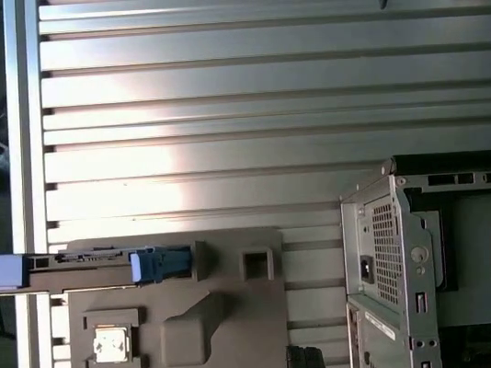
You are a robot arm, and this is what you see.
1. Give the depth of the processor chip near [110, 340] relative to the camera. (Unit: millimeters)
350mm
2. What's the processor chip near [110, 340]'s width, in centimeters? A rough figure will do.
3cm
